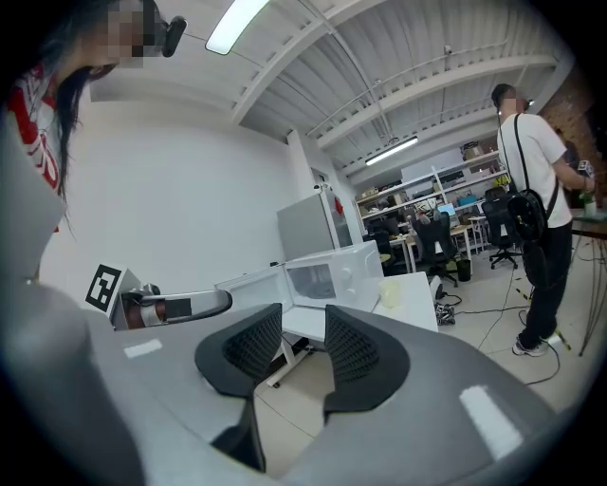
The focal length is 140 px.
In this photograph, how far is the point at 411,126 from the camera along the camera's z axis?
79.10 inches

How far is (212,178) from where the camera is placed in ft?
3.568

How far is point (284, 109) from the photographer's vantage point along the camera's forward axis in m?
1.530

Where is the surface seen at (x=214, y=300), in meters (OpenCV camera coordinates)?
(-0.107, 0.075, 0.150)

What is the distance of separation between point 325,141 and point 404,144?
4.861ft

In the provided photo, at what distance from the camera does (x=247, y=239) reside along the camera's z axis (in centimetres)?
121.1

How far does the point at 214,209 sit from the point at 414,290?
1410 millimetres

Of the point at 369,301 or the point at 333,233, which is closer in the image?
the point at 369,301

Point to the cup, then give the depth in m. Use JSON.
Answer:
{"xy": [391, 293], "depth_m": 0.458}

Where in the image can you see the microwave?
(327, 276)

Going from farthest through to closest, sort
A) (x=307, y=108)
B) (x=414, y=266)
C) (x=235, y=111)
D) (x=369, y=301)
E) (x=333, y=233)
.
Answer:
(x=414, y=266) > (x=307, y=108) > (x=235, y=111) > (x=333, y=233) > (x=369, y=301)

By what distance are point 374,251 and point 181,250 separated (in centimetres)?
118.8

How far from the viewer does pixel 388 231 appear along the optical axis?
2664mm

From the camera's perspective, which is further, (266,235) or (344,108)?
(344,108)

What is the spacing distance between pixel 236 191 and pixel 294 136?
1.425 metres

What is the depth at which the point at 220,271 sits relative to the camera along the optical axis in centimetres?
98.7

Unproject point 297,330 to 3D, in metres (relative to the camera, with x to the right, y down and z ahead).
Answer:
(-0.020, 0.351, 0.491)

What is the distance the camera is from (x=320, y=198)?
1136mm

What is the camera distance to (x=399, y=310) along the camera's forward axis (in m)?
0.423
